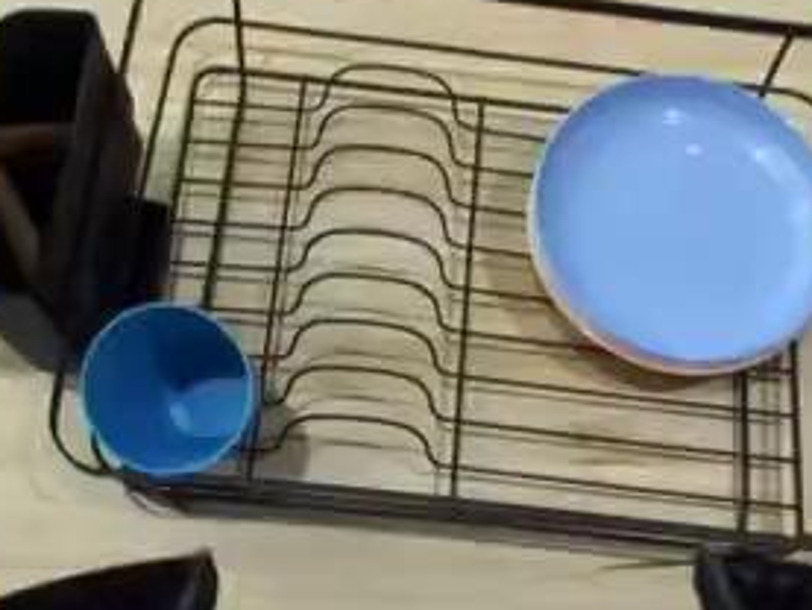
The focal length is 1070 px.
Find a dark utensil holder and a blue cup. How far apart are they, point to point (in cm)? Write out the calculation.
Dark utensil holder: pixel (48, 83), depth: about 54.2 cm
Blue cup: pixel (171, 397), depth: about 56.3 cm
Difference in the image plane: about 16.8 cm
Depth difference = 56.3 - 54.2 = 2.1 cm
Total distance = sqrt(difference in the image plane^2 + depth difference^2) = sqrt(16.8^2 + 2.1^2) = 16.9 cm
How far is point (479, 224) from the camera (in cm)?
64.4
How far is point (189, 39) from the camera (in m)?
0.670
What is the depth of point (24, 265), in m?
0.521
